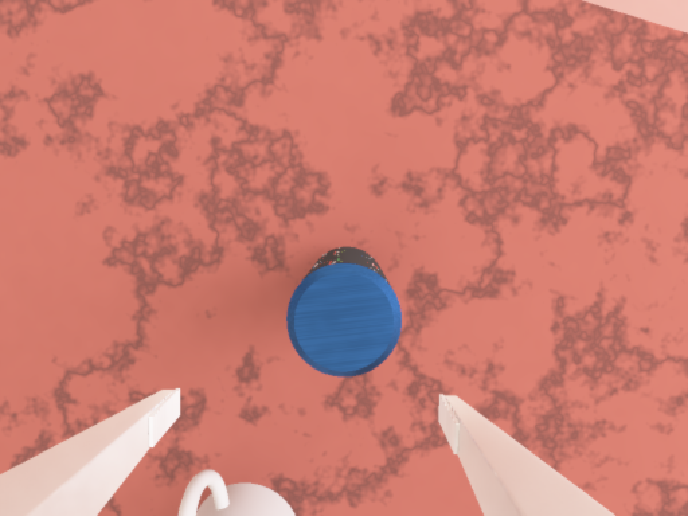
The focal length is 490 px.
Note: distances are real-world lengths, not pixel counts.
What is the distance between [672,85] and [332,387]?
0.321 meters

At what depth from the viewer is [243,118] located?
34.3cm

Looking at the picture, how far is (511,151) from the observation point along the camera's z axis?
13.48 inches

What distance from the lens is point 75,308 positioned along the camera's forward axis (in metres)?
0.356

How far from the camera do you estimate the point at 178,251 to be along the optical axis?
352mm

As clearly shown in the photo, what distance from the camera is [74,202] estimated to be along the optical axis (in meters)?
0.350

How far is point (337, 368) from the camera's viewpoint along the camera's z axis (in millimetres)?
220

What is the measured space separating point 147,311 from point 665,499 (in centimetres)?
40.9

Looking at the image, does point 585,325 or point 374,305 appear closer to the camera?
point 374,305

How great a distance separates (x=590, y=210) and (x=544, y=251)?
43 millimetres

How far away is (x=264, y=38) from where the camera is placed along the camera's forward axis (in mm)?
339

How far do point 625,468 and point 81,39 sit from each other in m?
0.500

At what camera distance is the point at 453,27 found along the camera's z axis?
336 millimetres

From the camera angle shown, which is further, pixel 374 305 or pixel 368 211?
pixel 368 211

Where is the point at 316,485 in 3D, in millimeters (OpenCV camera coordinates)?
(-21, 171, 365)

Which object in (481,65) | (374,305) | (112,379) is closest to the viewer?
(374,305)

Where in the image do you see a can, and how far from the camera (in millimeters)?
[344, 315], 218 millimeters

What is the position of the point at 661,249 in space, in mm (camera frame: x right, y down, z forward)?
(227, -6, 347)
